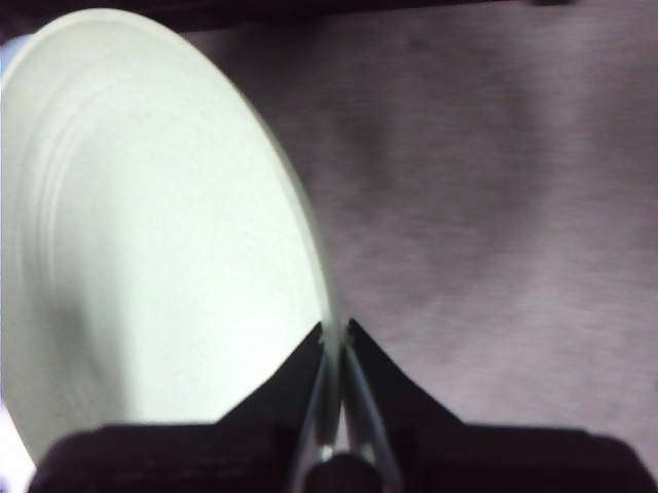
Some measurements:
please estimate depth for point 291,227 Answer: 14.6cm.
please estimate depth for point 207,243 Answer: 17.1cm.
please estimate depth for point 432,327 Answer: 22.3cm.
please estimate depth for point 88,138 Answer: 19.0cm.
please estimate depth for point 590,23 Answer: 17.9cm.
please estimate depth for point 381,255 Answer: 23.2cm.
